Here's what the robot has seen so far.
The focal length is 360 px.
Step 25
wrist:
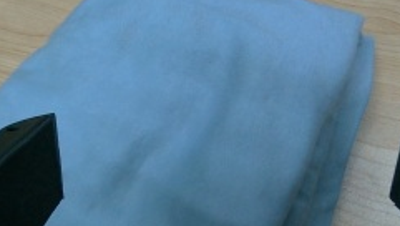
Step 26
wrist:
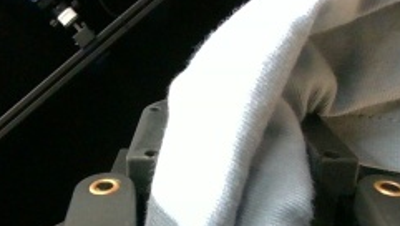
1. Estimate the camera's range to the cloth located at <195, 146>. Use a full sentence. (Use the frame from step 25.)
Judging by eye, the cloth located at <195, 146> is 138 mm from the camera.
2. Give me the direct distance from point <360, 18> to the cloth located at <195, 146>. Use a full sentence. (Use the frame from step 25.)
The vector from point <360, 18> to the cloth located at <195, 146> has a length of 102 mm.
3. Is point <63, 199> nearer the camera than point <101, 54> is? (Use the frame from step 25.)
Yes
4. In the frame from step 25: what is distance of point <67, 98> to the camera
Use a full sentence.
The estimated depth of point <67, 98> from the camera is 162 mm.
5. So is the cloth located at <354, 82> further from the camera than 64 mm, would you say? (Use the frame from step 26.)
Yes
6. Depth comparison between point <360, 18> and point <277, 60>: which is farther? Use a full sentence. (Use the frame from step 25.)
Of point <360, 18> and point <277, 60>, the camera is farther from point <360, 18>.
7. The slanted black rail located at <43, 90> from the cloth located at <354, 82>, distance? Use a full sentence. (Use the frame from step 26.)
The slanted black rail located at <43, 90> and the cloth located at <354, 82> sit about 865 mm from each other.
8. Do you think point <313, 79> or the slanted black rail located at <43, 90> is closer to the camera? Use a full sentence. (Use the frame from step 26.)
Between point <313, 79> and the slanted black rail located at <43, 90>, the lens is nearest to point <313, 79>.
